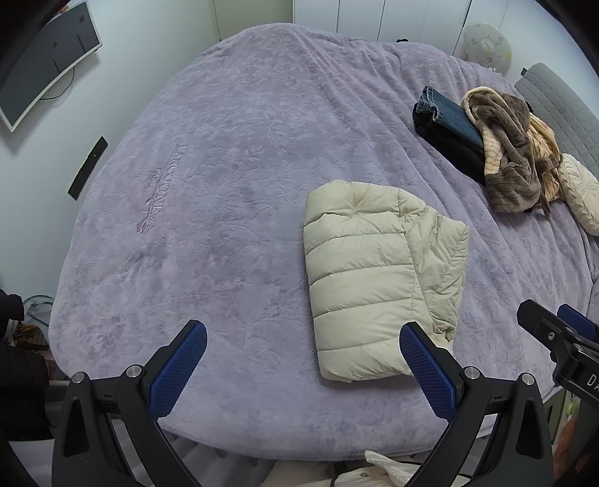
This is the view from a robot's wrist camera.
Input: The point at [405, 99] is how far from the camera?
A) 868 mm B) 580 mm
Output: B
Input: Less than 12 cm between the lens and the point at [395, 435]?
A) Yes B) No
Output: B
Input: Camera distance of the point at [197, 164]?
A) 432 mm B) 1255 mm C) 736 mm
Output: A
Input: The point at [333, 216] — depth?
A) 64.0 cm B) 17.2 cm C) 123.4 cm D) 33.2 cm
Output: D
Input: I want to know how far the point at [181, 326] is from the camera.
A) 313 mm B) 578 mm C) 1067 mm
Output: A
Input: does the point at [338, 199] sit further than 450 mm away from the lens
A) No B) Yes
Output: A
